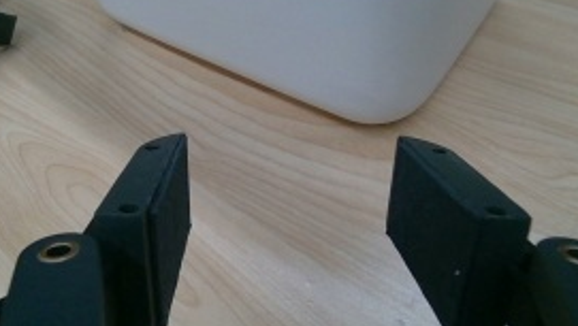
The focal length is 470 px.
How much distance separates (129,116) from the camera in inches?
10.84

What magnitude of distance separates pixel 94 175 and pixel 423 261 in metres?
0.206

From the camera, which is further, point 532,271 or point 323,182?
point 323,182

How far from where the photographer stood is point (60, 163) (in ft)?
0.844

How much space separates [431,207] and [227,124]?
0.189 metres

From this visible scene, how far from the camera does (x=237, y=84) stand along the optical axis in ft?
0.932

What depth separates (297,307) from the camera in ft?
0.657

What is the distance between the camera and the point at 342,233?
22.0 centimetres

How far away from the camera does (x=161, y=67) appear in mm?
299

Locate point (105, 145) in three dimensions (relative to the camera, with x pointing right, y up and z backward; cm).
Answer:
(-10.7, 1.0, -26.2)

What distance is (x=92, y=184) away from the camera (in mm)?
247

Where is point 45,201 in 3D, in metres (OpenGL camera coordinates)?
(-0.132, -0.021, -0.242)

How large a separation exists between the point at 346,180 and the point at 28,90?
21.9cm

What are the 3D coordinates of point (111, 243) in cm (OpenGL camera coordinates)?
(-2.8, -1.3, -7.2)

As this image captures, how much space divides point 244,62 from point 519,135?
0.150 m

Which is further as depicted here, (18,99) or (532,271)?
(18,99)

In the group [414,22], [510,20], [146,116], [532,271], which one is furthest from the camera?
[510,20]

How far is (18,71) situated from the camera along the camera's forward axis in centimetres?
30.9

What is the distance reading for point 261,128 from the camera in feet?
0.858

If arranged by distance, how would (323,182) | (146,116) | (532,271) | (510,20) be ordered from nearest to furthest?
(532,271), (323,182), (146,116), (510,20)

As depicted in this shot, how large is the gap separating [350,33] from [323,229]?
90mm

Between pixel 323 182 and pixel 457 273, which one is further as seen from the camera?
pixel 323 182

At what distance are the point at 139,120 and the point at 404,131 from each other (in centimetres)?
15.2
